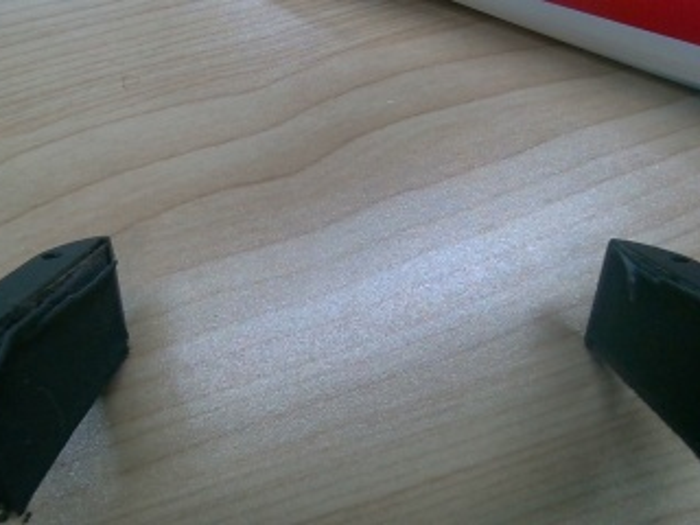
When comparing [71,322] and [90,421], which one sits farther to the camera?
[90,421]

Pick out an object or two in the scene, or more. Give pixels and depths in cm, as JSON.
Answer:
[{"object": "toothpaste tube", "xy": [672, 38], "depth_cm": 11.8}]

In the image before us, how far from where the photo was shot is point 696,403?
64mm

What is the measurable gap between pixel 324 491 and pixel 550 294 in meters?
0.06

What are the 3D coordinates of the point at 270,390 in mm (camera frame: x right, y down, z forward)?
(-16, 26, 94)

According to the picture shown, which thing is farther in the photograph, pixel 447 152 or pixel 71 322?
pixel 447 152

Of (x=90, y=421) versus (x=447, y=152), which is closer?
(x=90, y=421)

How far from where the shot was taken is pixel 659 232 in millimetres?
114

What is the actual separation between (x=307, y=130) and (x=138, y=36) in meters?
0.06

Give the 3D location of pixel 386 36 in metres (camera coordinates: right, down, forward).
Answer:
(0.010, -0.062, 0.131)

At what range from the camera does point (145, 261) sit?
102mm

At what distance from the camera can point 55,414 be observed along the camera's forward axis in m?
0.07

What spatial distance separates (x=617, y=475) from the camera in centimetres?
9.3

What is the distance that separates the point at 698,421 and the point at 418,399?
0.04m

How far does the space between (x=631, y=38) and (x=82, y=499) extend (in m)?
0.16

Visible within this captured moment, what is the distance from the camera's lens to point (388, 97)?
4.85 inches

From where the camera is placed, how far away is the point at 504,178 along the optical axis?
116 mm

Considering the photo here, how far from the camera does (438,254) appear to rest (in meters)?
0.11
